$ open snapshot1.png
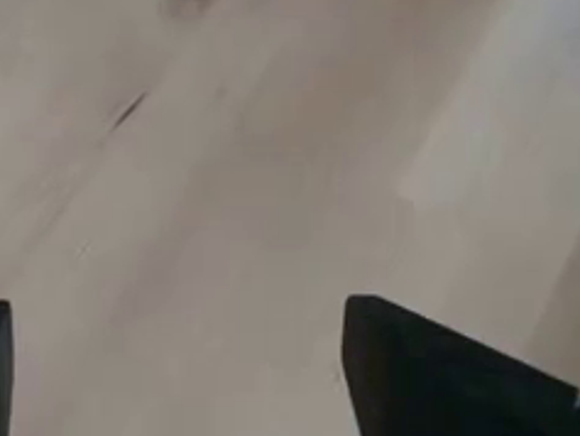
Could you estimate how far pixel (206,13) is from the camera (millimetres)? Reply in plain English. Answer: It's about 466 mm away.
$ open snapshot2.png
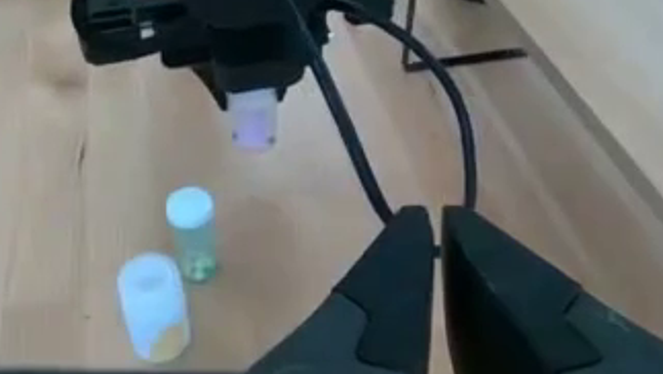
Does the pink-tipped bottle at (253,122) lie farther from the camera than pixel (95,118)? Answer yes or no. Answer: no
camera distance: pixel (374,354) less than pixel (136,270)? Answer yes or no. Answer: yes
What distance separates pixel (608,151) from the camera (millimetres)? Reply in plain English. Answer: It's about 321 mm away.
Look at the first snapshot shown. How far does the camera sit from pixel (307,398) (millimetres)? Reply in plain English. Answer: 402 mm or so.
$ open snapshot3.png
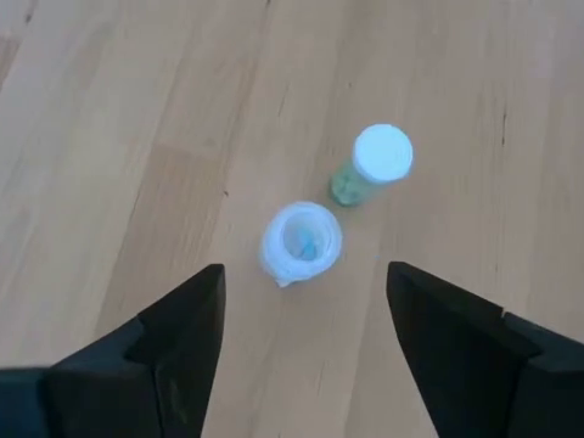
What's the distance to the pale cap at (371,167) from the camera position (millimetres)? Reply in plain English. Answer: The camera is 173 mm from the pale cap at (371,167).
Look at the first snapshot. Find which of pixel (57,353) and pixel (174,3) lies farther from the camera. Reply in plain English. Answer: Pixel (174,3).
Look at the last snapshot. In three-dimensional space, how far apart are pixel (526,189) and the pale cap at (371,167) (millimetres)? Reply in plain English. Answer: 133 mm
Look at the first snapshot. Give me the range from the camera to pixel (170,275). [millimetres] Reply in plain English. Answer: Somewhere near 407 mm.
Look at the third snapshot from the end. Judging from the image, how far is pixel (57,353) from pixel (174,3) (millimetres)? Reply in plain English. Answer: Estimated: 217 mm.
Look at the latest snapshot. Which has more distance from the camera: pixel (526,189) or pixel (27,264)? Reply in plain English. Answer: Pixel (526,189) is the farther one.
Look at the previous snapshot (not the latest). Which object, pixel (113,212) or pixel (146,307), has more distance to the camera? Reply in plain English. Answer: It would be pixel (113,212).
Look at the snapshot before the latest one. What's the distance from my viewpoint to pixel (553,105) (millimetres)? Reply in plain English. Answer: Somewhere near 567 mm.
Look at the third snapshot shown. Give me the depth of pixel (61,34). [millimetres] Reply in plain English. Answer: The depth is 233 mm.
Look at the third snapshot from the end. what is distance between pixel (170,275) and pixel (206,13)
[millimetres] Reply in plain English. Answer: The distance is about 162 mm.
